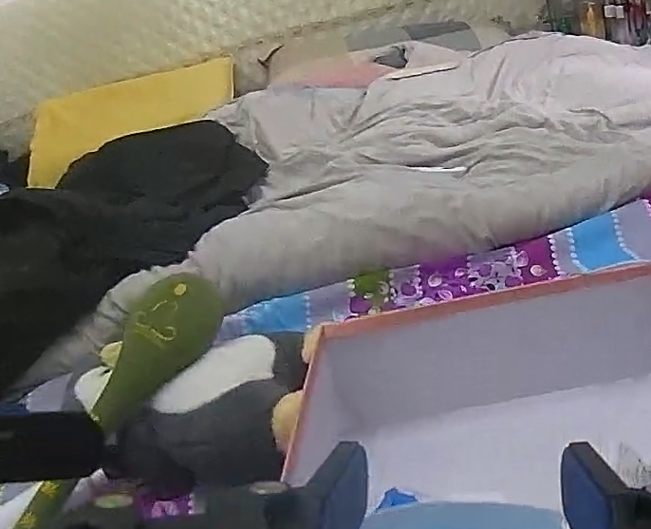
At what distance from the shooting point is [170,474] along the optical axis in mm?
638

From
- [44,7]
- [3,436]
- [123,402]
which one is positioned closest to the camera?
[3,436]

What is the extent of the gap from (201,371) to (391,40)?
1529 mm

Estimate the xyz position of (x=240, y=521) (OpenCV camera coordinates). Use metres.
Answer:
(-0.012, 0.033, 0.086)

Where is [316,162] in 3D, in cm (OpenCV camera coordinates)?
(-1.7, -16.5, 114.2)

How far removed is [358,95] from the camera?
4.499ft

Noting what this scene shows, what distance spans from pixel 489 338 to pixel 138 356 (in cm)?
32.8

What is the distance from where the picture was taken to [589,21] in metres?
1.935

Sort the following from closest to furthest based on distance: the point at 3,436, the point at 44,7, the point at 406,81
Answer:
the point at 3,436, the point at 406,81, the point at 44,7

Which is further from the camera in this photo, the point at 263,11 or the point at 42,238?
the point at 263,11

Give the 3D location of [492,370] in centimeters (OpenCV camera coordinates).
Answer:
(15.1, 9.7, 62.5)

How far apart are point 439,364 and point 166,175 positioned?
2.318ft

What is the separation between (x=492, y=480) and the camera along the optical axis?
0.557 metres

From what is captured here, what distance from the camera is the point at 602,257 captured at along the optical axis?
79.1cm

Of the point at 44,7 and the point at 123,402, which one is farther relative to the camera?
the point at 44,7

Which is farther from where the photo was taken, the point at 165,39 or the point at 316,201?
the point at 165,39

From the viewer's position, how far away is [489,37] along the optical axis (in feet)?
5.874

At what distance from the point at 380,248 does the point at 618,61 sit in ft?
2.688

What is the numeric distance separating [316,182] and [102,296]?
0.369 m

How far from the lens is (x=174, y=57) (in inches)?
81.00

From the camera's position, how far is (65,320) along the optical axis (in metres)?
0.884

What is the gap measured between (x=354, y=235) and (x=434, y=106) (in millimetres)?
483

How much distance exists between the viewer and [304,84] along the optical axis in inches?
56.10
